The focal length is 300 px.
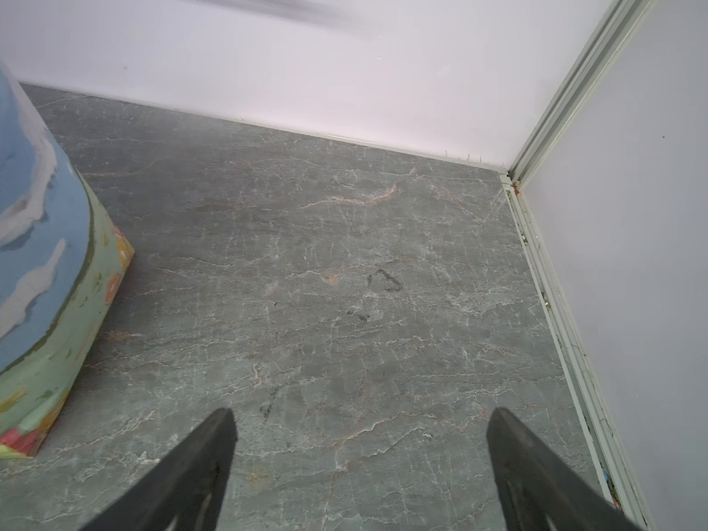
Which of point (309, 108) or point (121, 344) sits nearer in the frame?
point (121, 344)

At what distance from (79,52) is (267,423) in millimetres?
668

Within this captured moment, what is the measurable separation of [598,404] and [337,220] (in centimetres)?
42.6

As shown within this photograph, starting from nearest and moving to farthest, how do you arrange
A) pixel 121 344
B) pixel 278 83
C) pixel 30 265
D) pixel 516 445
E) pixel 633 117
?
1. pixel 516 445
2. pixel 30 265
3. pixel 121 344
4. pixel 633 117
5. pixel 278 83

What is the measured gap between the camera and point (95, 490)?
0.257 meters

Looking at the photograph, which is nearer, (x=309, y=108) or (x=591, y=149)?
(x=591, y=149)

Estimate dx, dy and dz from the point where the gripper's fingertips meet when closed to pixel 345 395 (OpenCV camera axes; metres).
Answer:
(-0.011, 0.084, 0.233)

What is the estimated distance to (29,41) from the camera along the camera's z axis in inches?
20.26

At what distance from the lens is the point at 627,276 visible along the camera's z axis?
0.377 m

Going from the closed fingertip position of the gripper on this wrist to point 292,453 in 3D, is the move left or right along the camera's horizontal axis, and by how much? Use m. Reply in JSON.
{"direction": "left", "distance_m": 0.061}

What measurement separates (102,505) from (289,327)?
205 millimetres

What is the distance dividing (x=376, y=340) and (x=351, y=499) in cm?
14.9

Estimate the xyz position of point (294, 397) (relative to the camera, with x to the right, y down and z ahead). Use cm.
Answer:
(-6.3, 13.0, 32.0)

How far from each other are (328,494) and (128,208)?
430mm

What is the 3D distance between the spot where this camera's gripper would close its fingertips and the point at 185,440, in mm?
49

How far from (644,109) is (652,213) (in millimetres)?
136

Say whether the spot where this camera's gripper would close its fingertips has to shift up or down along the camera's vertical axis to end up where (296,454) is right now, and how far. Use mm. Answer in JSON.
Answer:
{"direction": "down", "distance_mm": 121}

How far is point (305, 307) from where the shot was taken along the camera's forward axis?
38.1cm

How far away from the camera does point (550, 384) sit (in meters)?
0.373

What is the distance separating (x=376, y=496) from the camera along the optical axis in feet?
0.928

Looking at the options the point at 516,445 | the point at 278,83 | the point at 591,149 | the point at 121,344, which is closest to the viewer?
the point at 516,445

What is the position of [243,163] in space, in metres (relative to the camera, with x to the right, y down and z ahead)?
(-0.192, -0.166, 0.518)

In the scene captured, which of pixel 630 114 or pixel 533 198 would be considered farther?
pixel 533 198

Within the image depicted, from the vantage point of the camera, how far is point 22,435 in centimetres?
24.1

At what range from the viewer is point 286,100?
544 mm

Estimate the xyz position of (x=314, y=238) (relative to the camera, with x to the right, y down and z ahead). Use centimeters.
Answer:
(-5.8, -3.8, 44.8)

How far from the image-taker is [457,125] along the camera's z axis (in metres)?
0.552
